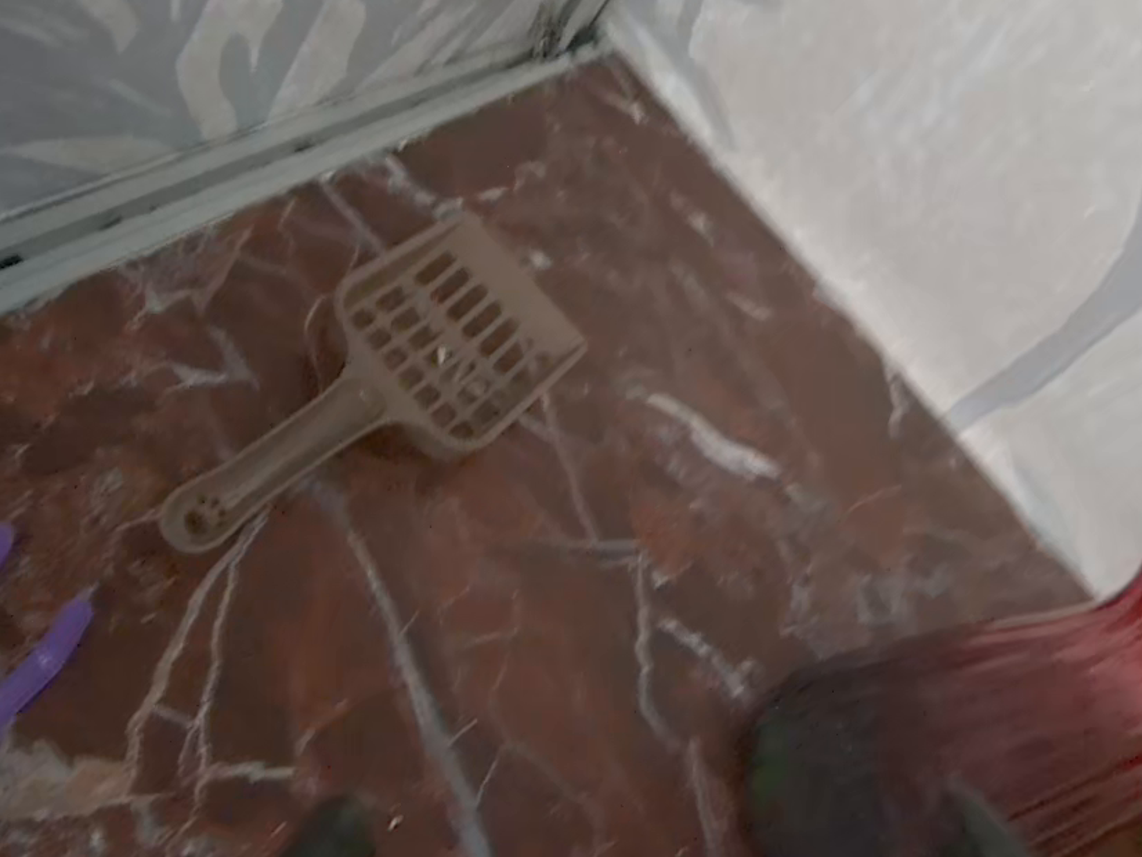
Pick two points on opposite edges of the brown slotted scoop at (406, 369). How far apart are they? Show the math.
Real span ≈ 18.8 cm
Opposite edges: (191, 552), (524, 269)
Apparent span = √((524 - 191)² + (552 - 269)²) = 437 px
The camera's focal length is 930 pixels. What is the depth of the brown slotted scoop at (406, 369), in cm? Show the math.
Depth = focal length × real span / apparent span = 930 × 18.8 / 437 = 40.0 cm
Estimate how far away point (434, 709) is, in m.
0.340
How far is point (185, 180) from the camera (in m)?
0.445
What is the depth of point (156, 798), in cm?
27.8
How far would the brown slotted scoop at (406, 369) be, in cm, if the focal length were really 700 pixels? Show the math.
Depth = focal length × real span / apparent span = 700 × 18.8 / 437 = 30.1 cm
